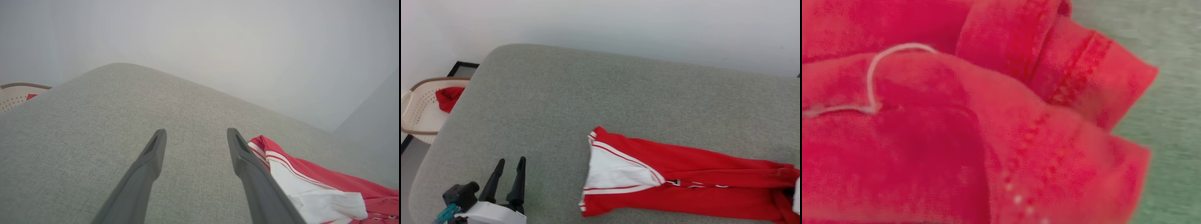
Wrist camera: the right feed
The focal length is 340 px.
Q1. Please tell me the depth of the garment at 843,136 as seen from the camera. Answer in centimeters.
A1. Looks like 10.0 centimetres.

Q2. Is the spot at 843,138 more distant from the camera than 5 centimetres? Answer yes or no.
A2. yes

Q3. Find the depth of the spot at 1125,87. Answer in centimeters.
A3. 9.1 centimetres.

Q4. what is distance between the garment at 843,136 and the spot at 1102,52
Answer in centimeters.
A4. About 7.7 centimetres.

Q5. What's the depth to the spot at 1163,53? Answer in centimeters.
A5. Somewhere near 10.0 centimetres.

